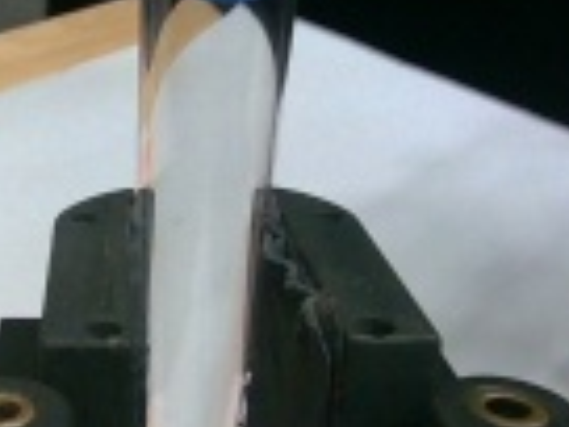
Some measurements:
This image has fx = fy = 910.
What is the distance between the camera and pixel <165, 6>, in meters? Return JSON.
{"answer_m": 0.069}
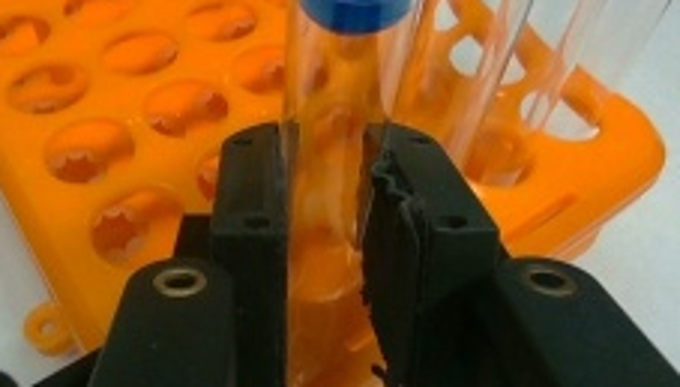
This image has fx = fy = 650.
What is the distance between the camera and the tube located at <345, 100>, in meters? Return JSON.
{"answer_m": 0.067}
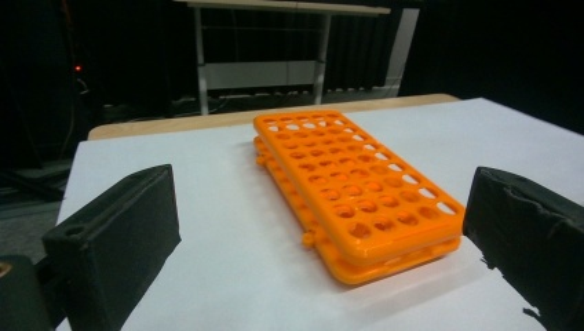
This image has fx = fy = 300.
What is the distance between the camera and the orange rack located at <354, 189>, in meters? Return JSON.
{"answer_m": 0.272}
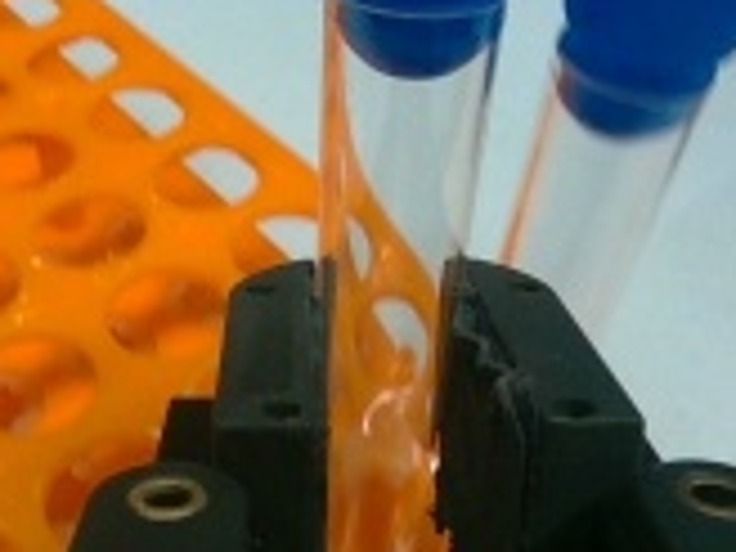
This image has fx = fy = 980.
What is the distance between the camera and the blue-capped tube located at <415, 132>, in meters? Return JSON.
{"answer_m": 0.070}
